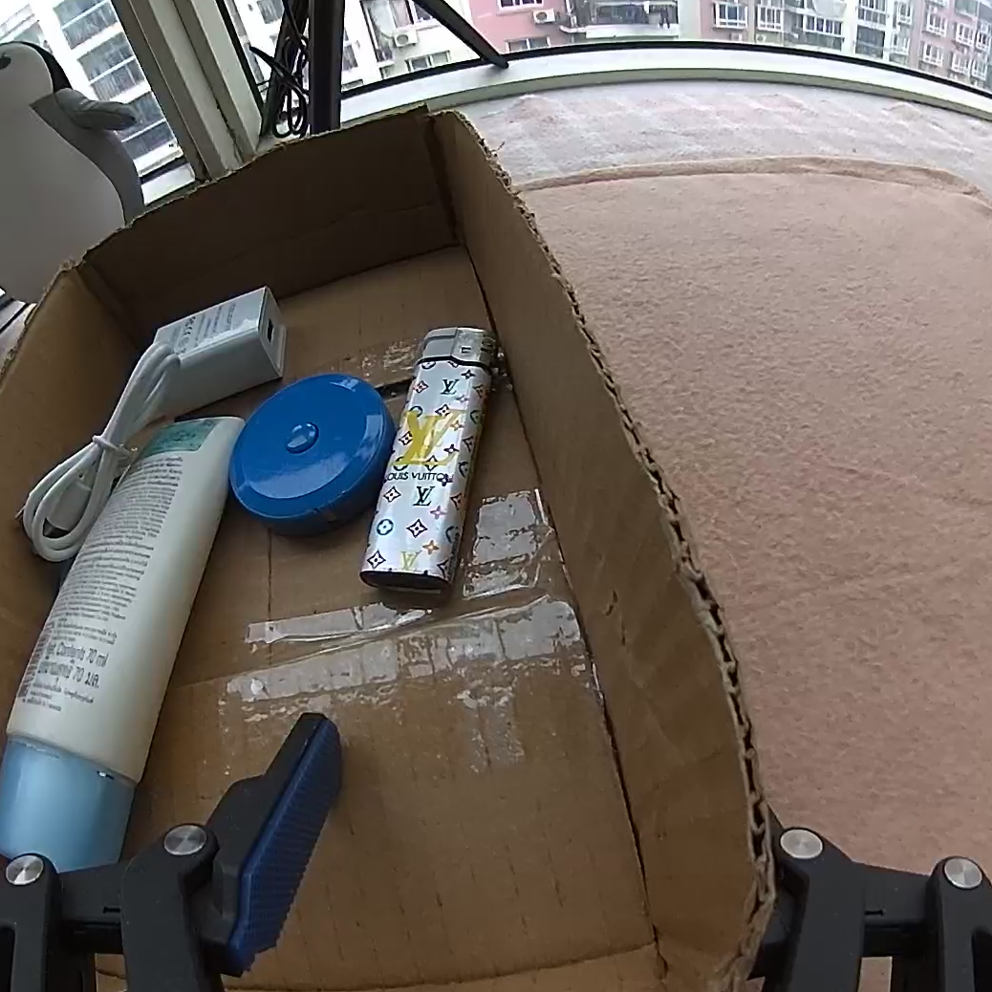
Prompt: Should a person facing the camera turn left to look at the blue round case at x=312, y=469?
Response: no

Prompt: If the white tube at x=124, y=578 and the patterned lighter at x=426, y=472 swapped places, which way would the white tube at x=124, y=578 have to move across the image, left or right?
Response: right

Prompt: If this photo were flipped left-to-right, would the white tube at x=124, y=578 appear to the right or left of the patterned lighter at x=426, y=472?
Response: right

